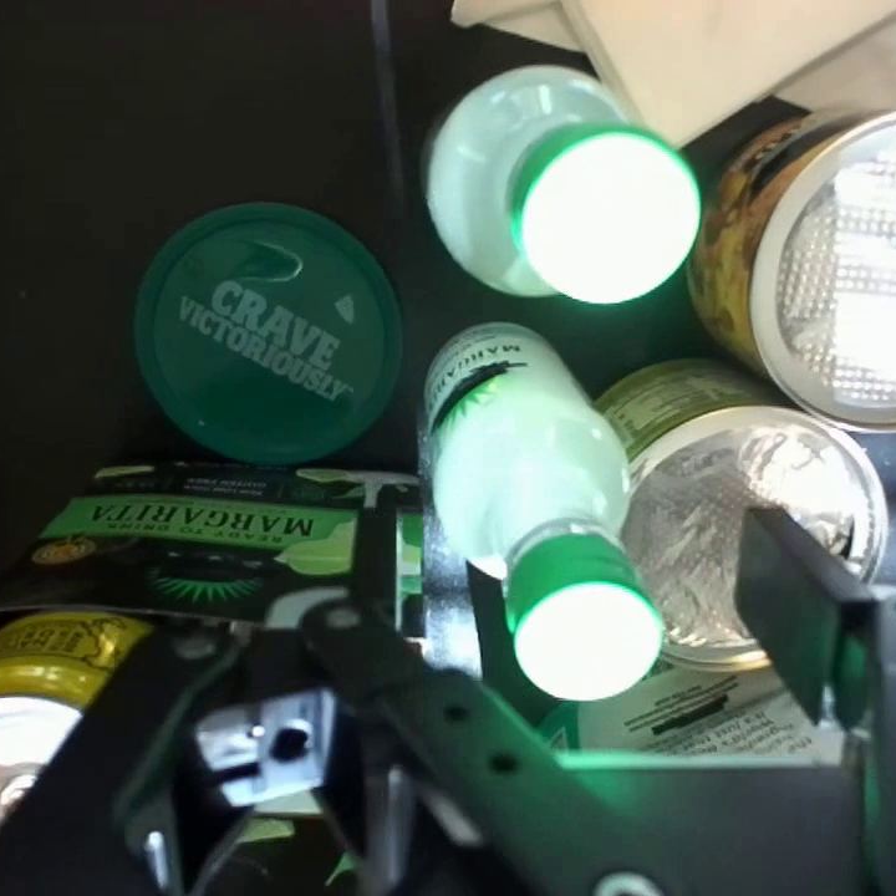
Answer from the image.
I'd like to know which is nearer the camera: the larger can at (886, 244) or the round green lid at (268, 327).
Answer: the larger can
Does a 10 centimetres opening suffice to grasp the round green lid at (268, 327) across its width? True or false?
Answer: true
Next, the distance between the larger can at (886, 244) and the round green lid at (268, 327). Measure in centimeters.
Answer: 18.3 centimetres
